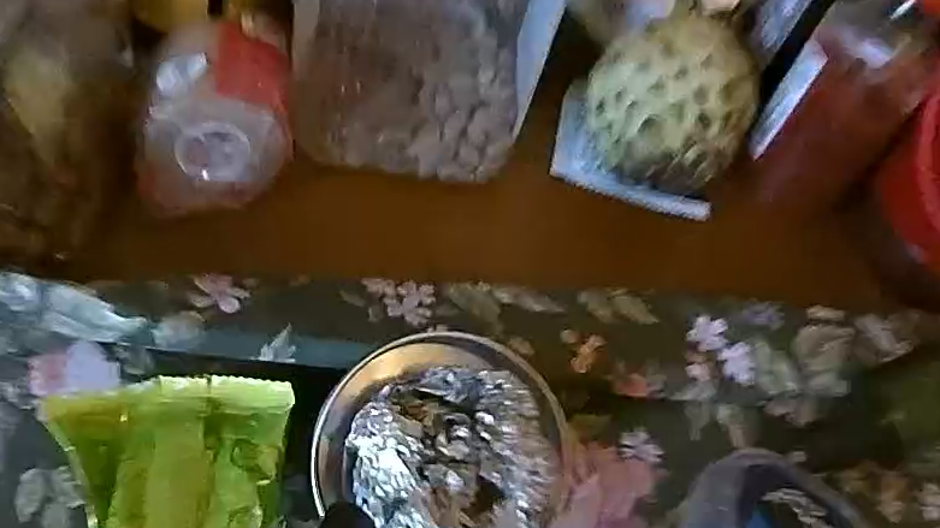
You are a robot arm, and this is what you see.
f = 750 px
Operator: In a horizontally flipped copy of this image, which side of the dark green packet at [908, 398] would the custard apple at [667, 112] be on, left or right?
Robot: right
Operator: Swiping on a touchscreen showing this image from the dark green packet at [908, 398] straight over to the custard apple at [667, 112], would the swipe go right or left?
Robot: left
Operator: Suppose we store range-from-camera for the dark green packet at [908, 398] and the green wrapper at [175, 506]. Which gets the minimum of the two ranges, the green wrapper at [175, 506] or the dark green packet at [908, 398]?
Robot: the green wrapper
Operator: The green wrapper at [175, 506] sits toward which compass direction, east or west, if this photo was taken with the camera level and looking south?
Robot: east
